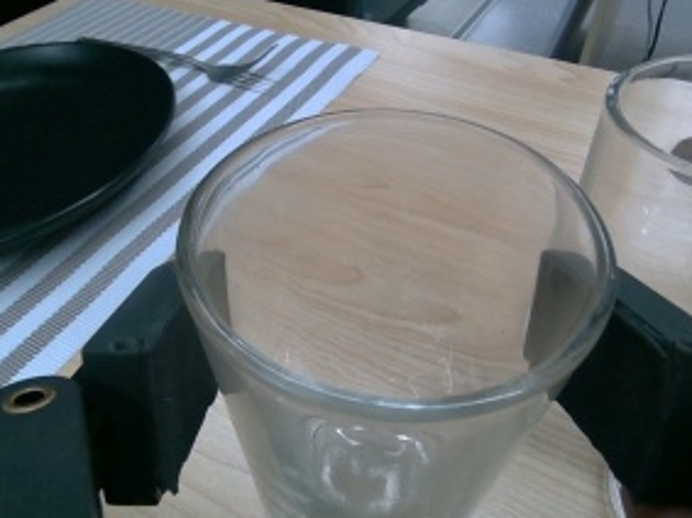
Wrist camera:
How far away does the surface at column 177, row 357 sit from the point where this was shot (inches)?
3.0
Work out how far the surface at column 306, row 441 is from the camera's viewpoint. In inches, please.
2.7
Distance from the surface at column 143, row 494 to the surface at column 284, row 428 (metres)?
0.024
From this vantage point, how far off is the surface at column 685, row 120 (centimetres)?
16.0
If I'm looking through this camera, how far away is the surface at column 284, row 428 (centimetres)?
6.9
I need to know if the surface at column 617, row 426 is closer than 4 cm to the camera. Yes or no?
no
